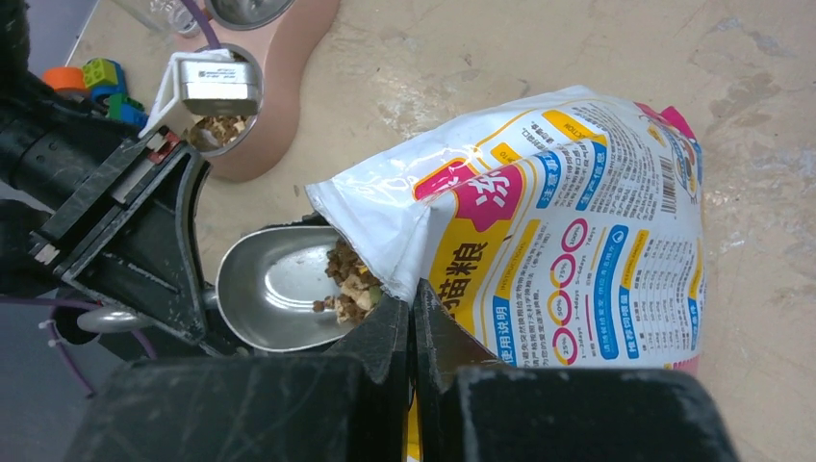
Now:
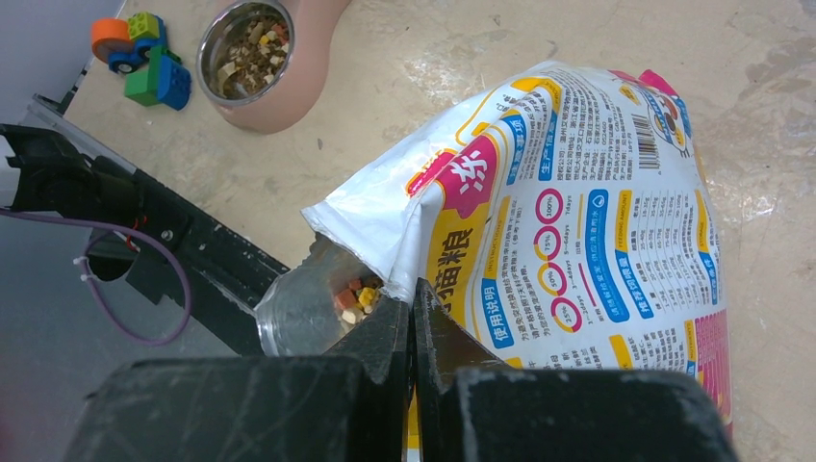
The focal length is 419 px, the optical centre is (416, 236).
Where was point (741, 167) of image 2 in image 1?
[713, 201]
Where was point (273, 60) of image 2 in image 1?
hidden
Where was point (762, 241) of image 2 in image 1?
[737, 271]
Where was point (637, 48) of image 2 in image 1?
[607, 86]
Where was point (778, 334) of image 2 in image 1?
[759, 362]
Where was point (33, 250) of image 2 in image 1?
out of view
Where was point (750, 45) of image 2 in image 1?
[711, 82]
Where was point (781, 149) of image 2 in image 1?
[748, 182]
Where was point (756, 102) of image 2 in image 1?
[722, 137]
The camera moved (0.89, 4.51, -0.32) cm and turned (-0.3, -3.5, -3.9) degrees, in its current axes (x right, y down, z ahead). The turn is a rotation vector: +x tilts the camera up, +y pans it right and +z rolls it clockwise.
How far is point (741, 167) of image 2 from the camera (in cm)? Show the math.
Same point in image 1: (713, 201)
Lens distortion: small
Corrected for the turn = (713, 201) rotated by (0.3, 3.5, 3.9) degrees = (755, 219)
Parallax in y = 219 - 167 = 52 px
Pixels from centre = 219 - 236 = -17 px
Depth = (focal length · move down - pixels from centre · move ahead) / parallax = (419 · 4.51 - (-17) · (-0.32)) / 52 = (1889.69 - 5.44) / 52 = 1884.25 / 52 = 36.2 cm
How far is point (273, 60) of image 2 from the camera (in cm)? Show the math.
Same point in image 1: hidden, so can't triangulate
Depth ≈ 49.2 cm
